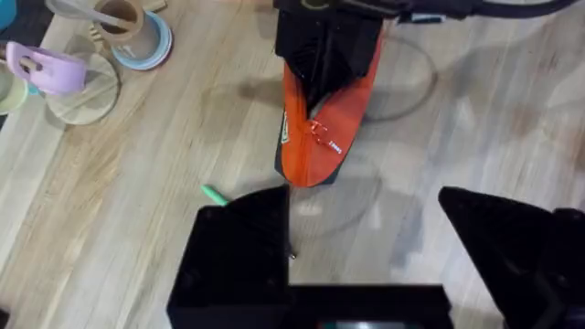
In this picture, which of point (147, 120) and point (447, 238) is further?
point (147, 120)

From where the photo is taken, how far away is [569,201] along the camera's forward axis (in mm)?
390

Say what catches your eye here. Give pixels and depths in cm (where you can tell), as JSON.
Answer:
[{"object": "pen", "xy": [215, 194], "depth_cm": 41.4}, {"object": "tape roll", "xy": [138, 37], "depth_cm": 39.7}, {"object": "purple cup", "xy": [46, 68], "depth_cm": 33.4}, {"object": "round coaster", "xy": [86, 91]}]

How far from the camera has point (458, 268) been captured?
38.9cm

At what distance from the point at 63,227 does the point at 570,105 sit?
25.74 inches

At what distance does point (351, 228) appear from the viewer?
1.326 ft

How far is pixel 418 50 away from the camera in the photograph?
426 millimetres

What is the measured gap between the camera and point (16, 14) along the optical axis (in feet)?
1.551

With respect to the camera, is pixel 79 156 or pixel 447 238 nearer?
pixel 447 238

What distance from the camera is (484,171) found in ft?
1.316

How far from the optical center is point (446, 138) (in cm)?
40.9

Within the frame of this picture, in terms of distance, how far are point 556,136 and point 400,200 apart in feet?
0.660

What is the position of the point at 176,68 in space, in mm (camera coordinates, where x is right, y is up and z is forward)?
(-152, 134, 447)

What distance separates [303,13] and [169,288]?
34.8 cm

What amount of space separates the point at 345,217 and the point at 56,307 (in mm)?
381

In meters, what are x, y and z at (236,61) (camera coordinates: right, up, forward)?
(-0.071, 0.141, 0.442)

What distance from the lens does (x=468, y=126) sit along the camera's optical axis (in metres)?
0.409
